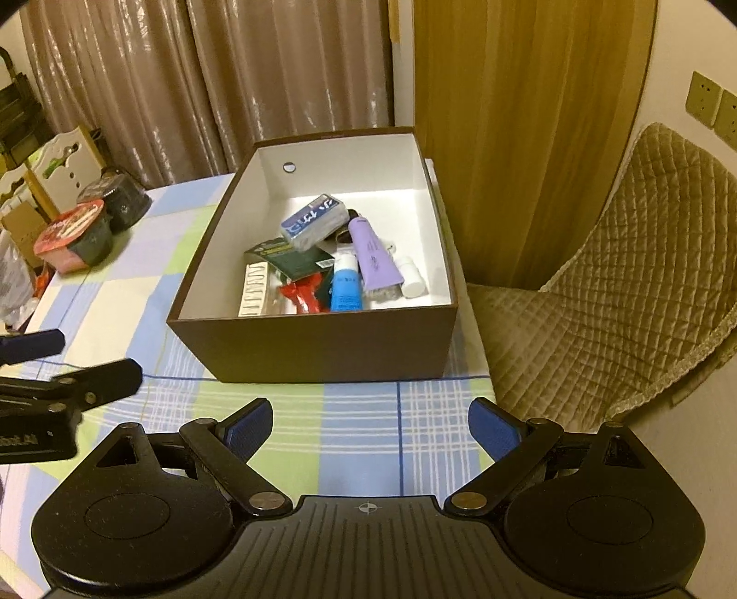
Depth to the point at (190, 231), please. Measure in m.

0.53 meters.

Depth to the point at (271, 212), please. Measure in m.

0.53 meters.

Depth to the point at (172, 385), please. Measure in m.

0.36 meters.

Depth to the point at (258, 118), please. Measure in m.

1.30 meters.

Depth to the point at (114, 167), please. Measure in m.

0.89 meters.

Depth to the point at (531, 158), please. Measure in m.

0.62 meters.

